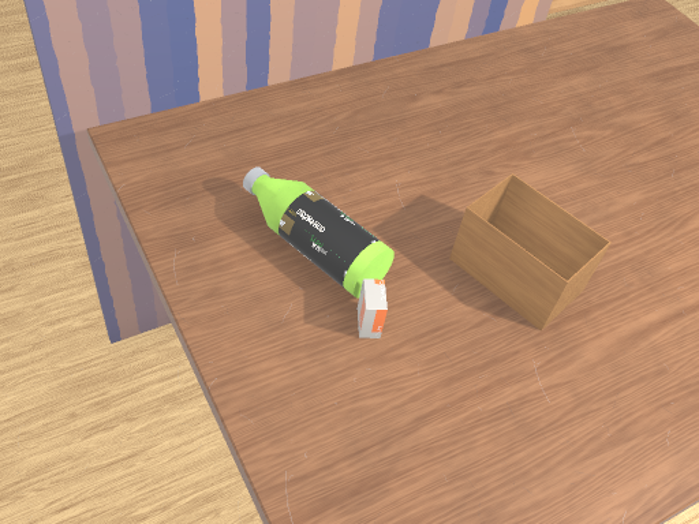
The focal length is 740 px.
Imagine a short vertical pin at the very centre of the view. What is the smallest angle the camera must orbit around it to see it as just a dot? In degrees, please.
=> 40
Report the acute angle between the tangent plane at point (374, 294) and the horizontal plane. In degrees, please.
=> 0
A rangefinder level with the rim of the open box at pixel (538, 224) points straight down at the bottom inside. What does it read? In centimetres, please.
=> 8.5
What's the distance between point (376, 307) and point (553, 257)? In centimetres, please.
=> 24.3
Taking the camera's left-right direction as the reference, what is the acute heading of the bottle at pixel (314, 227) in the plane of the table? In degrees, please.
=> 43
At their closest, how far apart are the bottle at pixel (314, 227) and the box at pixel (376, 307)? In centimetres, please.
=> 0.5
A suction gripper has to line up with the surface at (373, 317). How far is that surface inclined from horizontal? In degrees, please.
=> 90
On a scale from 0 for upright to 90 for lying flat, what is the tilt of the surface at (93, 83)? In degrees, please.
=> 0
